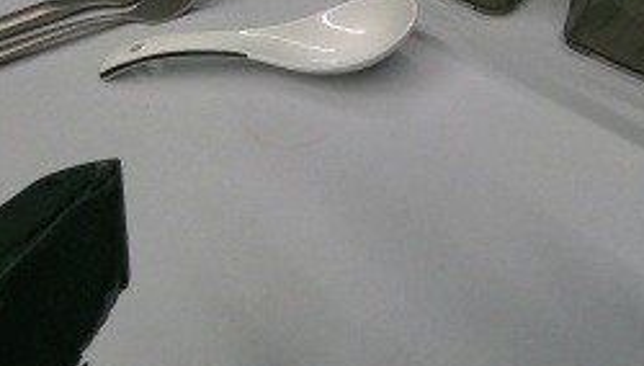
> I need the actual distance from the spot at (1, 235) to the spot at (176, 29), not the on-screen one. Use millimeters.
204
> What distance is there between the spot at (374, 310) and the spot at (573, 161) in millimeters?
83
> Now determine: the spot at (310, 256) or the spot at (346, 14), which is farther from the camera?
spot at (346, 14)
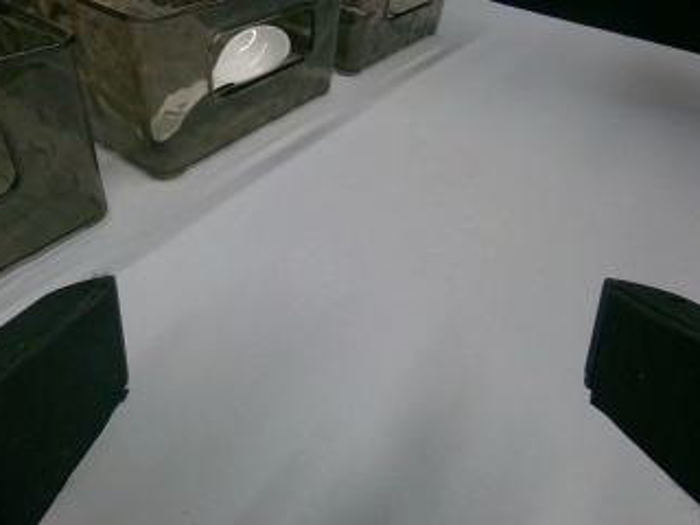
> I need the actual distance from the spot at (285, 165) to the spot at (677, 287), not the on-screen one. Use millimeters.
197
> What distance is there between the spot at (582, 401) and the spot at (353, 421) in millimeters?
84
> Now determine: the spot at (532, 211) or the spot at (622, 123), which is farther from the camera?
spot at (622, 123)
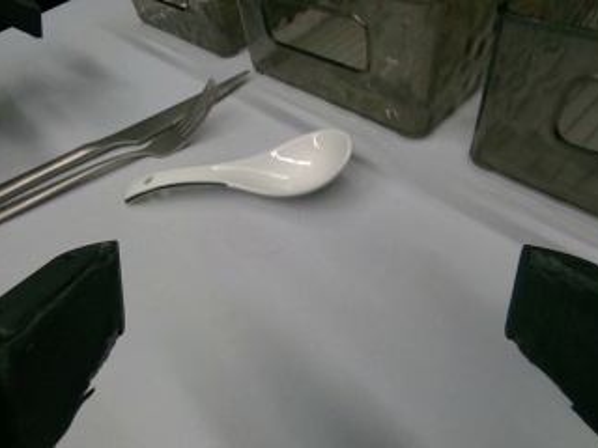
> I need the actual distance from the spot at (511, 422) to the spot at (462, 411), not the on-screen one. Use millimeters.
15
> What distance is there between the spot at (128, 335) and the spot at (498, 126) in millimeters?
192
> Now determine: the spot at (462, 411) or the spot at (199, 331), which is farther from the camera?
spot at (199, 331)
